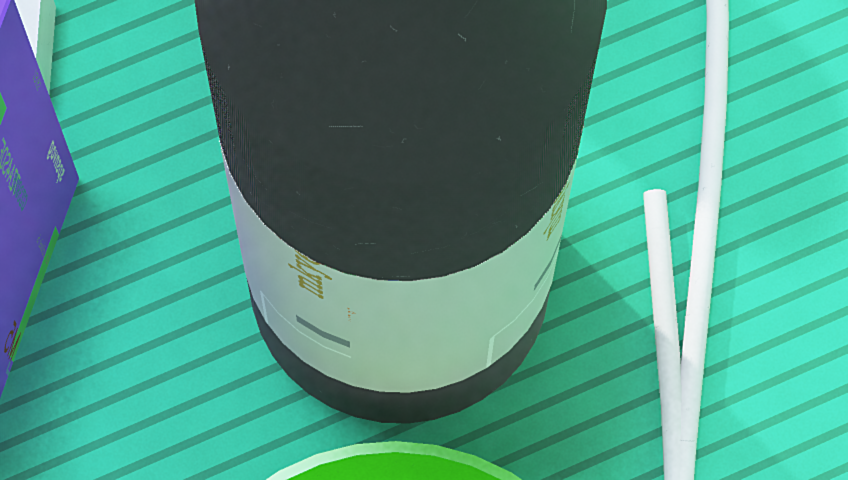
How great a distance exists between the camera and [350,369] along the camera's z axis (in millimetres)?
748

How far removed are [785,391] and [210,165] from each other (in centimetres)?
18.1

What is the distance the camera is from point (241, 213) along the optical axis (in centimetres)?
68.3

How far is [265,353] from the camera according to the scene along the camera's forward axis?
0.81 m

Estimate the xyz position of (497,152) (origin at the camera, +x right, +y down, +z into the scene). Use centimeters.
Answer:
(1.5, -1.8, 58.1)

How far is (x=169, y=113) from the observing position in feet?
2.72

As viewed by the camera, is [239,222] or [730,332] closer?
[239,222]

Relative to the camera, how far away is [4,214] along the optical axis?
0.74m

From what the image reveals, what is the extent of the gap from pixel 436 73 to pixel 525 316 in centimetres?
19.8

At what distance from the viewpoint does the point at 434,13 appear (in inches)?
21.58

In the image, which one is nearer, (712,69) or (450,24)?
(450,24)

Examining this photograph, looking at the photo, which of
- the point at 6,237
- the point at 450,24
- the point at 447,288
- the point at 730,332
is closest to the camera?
the point at 450,24

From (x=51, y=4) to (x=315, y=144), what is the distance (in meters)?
0.27

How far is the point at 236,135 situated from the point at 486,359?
0.17 meters

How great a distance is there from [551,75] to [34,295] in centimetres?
27.5

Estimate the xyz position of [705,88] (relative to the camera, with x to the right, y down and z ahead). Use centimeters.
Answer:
(8.4, -4.5, 82.8)

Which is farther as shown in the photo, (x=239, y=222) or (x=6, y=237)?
(x=6, y=237)

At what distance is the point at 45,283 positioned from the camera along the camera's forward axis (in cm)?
81.4

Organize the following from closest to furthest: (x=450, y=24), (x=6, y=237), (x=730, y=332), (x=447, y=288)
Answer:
(x=450, y=24)
(x=447, y=288)
(x=6, y=237)
(x=730, y=332)

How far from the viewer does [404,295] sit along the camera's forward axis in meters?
0.67

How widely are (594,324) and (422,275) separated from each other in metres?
0.17

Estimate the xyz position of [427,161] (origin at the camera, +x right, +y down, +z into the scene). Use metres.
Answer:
(0.001, -0.016, 0.577)

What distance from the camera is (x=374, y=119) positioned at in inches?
22.36
